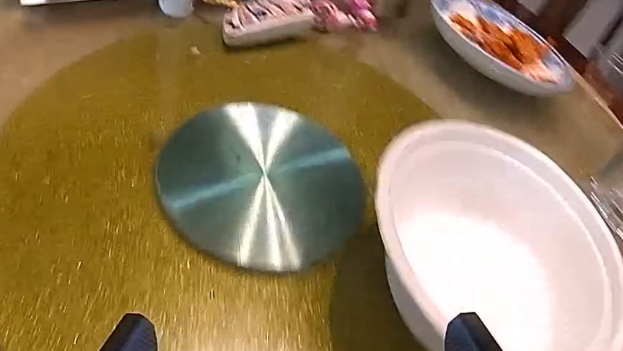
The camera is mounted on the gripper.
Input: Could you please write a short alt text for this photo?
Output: A shiny metal disc at the centre of a gold-coloured round surface, with a white bowl beside it.
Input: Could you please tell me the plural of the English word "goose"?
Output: Geese
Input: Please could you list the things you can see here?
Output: There is a table, a golden round surface, a shiny metal disc, a white bowl, a dish of orange-red food, a pink and white patterned item, and dark gripper tips.
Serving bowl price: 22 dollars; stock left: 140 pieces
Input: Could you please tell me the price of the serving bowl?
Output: 22 dollars
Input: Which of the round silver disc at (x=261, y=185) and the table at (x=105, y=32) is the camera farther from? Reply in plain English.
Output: Of the two, the round silver disc at (x=261, y=185) and the table at (x=105, y=32), the farther is the table.
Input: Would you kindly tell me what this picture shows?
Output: It shows a slightly blurry view of a table with a round golden surface, a shiny metal disc in its middle, an empty white bowl on the right, and a dish of orange-red food further back.
